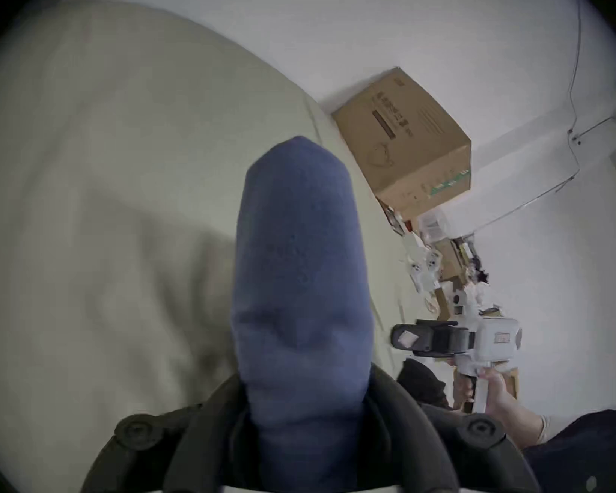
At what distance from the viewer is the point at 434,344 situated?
0.264m

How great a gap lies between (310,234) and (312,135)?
0.692 meters

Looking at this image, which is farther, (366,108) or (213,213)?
(366,108)

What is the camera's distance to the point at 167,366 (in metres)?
0.124

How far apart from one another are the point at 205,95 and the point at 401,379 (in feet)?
2.356

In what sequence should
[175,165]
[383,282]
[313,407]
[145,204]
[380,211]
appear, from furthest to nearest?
[380,211], [383,282], [175,165], [145,204], [313,407]

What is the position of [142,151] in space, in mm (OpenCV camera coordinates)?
(-189, -112, 181)

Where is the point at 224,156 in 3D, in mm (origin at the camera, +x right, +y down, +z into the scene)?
(-124, -137, 287)

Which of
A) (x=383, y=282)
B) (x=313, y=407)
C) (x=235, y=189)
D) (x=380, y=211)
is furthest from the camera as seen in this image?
(x=380, y=211)

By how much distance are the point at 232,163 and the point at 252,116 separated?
20.3 centimetres

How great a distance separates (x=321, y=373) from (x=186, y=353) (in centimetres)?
13.9

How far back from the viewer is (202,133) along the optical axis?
0.269 m

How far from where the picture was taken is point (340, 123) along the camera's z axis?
111.0cm

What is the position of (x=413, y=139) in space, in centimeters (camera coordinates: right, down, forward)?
(48.0, -49.9, 82.6)

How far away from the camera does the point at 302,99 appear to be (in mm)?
871

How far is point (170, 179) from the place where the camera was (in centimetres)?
20.1

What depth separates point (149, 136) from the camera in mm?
194

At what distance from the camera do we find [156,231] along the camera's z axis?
168mm

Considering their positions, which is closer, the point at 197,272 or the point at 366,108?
the point at 197,272

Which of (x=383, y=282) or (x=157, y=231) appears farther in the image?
(x=383, y=282)

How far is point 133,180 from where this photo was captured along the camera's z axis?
16.4 centimetres

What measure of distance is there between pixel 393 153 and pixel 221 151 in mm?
848

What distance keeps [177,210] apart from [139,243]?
57 mm
